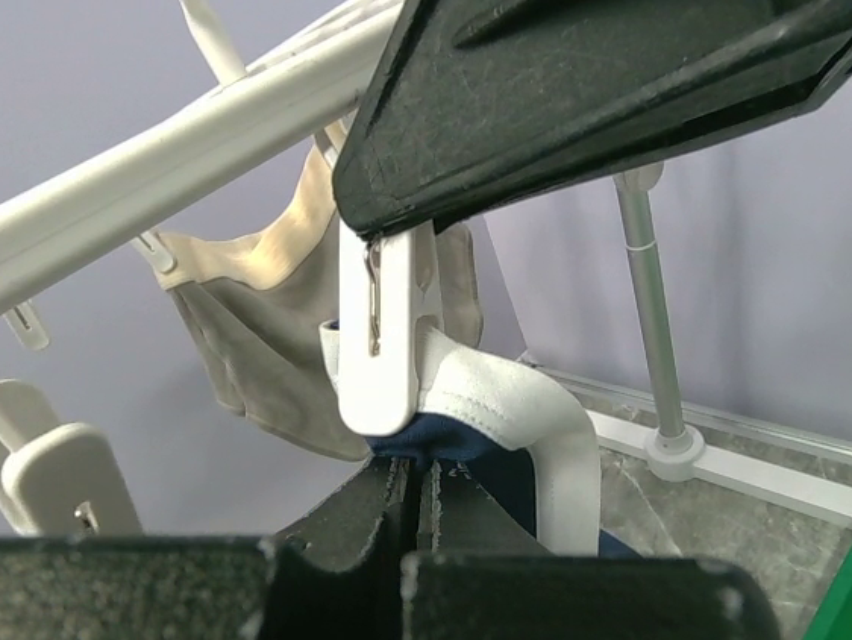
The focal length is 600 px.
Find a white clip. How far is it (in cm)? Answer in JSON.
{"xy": [388, 276], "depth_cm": 10.6}
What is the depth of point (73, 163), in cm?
45.9
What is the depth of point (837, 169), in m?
0.464
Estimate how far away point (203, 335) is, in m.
0.413
